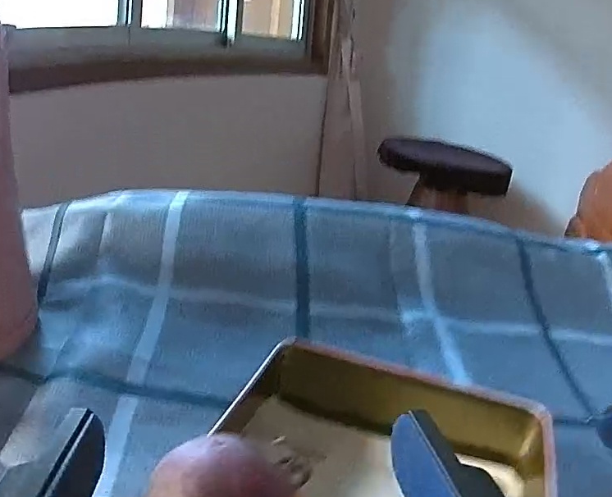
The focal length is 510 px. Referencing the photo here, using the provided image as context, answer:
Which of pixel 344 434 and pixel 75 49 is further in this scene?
pixel 75 49

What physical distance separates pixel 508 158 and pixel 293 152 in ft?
3.65

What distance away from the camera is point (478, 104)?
7.951 ft

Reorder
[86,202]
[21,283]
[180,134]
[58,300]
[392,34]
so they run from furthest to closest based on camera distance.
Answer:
[392,34] → [180,134] → [86,202] → [58,300] → [21,283]

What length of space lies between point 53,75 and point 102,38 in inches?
9.83

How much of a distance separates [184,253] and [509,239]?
0.958ft

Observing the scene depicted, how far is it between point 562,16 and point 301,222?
239.1 cm

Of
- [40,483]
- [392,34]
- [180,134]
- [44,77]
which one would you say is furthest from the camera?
[392,34]

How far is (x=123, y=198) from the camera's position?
417mm

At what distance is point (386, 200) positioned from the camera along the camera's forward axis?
2.64m

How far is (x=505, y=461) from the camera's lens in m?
0.25

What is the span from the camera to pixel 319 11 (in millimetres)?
2252

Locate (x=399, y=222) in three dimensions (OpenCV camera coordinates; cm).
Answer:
(8.3, -2.3, 43.8)

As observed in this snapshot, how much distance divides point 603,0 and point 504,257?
2357 mm

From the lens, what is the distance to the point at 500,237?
44.6 centimetres

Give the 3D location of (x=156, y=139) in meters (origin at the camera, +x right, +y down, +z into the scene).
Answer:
(-0.447, -0.338, 1.462)

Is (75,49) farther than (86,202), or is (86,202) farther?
(75,49)

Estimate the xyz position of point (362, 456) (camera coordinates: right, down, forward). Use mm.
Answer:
(32, 109, 251)

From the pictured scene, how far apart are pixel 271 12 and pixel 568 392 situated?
216.5 cm

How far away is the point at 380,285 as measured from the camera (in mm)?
399

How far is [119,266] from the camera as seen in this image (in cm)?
37.3

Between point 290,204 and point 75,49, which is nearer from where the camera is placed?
point 290,204

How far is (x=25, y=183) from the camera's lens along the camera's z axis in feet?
3.50
